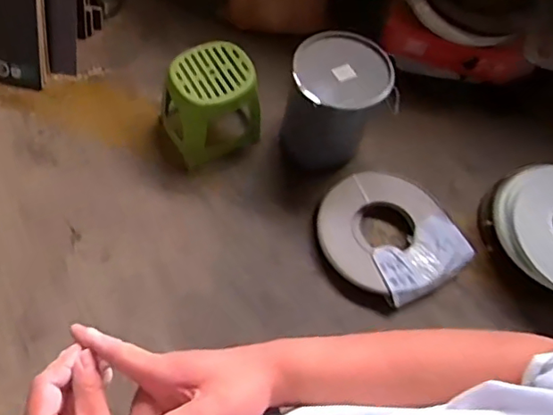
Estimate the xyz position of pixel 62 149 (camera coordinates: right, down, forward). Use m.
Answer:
(-0.770, -0.206, 1.809)

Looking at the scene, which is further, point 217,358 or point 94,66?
point 94,66

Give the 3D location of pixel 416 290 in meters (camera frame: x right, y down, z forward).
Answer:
(0.380, 0.220, 1.685)

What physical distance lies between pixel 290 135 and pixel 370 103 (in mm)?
311

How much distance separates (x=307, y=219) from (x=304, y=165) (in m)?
0.22

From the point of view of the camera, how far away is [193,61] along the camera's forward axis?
1.63 meters

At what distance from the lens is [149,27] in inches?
81.99

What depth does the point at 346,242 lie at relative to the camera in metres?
1.72

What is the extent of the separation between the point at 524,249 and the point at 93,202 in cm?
129.3

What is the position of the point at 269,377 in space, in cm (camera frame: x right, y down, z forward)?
(-1.0, 13.3, 46.4)

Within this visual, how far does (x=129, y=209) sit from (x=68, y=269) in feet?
0.89

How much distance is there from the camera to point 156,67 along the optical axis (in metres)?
1.89

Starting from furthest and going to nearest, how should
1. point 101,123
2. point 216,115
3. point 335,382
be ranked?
point 101,123
point 216,115
point 335,382

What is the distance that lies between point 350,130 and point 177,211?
1.989 feet

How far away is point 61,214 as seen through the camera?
177.9 centimetres

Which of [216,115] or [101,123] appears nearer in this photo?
[216,115]

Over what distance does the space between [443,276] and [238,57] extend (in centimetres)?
88.7

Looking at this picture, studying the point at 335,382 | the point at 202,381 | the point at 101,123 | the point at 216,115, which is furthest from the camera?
the point at 101,123

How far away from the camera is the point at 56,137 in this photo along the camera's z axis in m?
1.80

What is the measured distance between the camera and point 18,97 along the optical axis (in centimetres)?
183.3

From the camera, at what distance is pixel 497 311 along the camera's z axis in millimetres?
1700

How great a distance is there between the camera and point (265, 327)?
1.66 m

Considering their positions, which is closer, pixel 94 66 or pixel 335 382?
pixel 335 382
